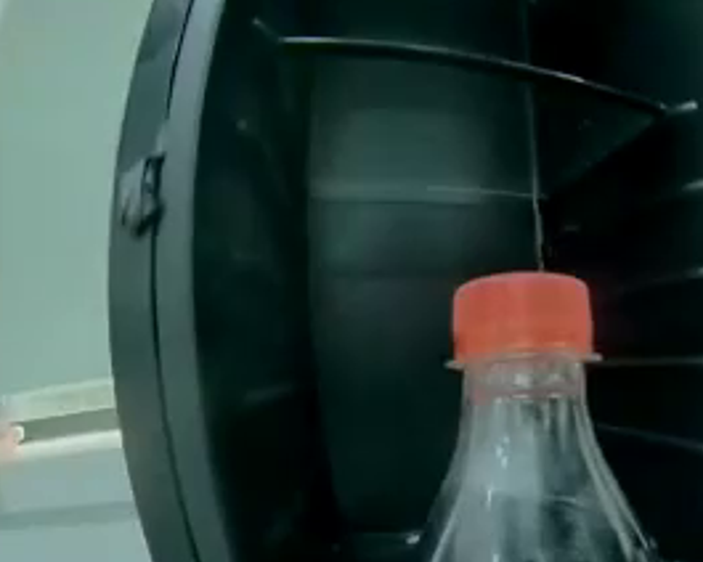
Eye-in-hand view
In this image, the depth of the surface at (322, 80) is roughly 528 mm.
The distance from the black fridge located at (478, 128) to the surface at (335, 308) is 288 mm.
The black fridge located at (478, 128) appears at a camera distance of 513 mm.
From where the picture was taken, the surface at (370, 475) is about 437 mm away.
